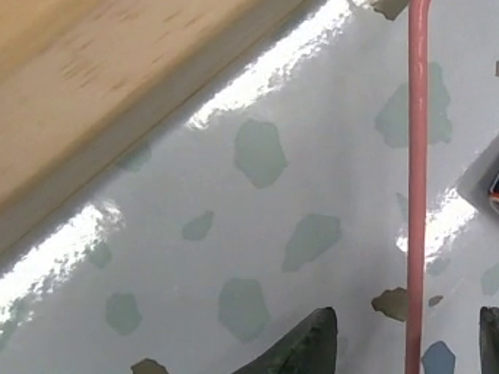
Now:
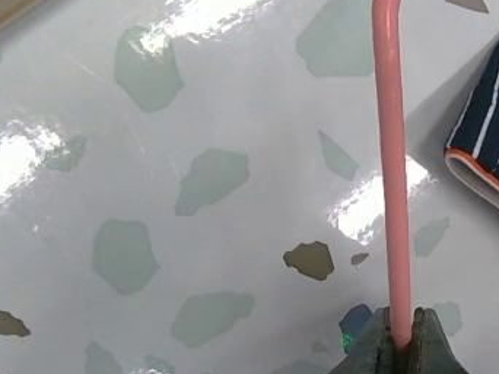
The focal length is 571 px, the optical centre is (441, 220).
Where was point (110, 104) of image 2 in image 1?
[231, 183]
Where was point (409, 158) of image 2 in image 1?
[472, 211]
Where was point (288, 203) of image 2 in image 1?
[373, 256]
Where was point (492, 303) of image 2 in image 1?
out of view
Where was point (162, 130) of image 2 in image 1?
[272, 202]
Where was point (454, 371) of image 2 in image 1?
on the gripper
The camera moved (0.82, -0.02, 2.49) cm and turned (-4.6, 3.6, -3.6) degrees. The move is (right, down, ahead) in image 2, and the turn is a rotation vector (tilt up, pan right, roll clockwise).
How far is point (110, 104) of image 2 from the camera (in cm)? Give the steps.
In image 1: (231, 183)
Lens distortion: small
Without the rotation = (231, 183) rotated by (4.6, -3.6, 3.6) degrees = (191, 120)
Parallax in x = 191 − 110 = 81 px
Pixels from centre = 191 − 441 = -250 px
Depth = (focal length × move right − pixels from centre × move ahead) / parallax = (571 × 0.82 − (-250) × 2.49) / 81 = (468.22 − (-622.5)) / 81 = 1090.72 / 81 = 13.5 cm
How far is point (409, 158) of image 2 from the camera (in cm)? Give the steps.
In image 1: (472, 211)
Lens distortion: small
Without the rotation = (472, 211) rotated by (4.6, -3.6, 3.6) degrees = (438, 166)
Parallax in x = 438 − 409 = 29 px
Pixels from centre = 438 − 441 = -3 px
Depth = (focal length × move right − pixels from centre × move ahead) / parallax = (571 × 0.82 − (-3) × 2.49) / 29 = (468.22 − (-7.47)) / 29 = 475.69 / 29 = 16.4 cm
